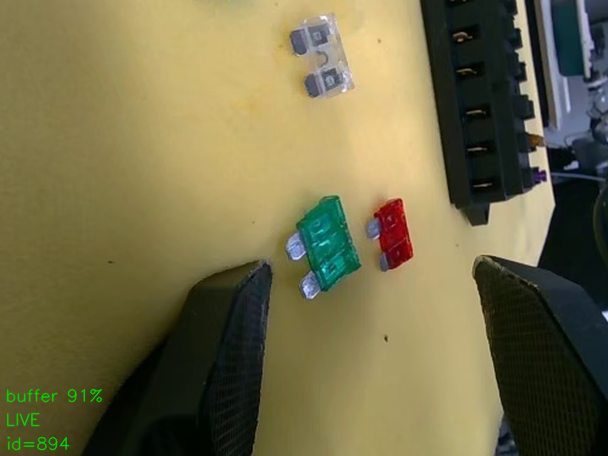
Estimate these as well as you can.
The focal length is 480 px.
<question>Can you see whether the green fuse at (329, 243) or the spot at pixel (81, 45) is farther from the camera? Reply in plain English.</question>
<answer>The green fuse at (329, 243) is further away.</answer>
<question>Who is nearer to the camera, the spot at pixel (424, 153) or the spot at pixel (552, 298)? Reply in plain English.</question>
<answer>Going with the spot at pixel (552, 298).</answer>
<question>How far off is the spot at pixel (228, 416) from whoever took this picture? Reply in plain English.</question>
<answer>Depth: 63 mm.</answer>
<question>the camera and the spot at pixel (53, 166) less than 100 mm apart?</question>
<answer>Yes.</answer>
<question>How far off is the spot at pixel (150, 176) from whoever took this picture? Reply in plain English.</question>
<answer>74 mm.</answer>
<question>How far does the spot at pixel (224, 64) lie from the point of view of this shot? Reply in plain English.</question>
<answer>91 mm from the camera.</answer>
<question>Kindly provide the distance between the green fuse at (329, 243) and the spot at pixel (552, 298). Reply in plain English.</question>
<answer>About 51 mm.</answer>
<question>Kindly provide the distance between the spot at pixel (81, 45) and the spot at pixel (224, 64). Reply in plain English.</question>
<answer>About 29 mm, straight-line.</answer>
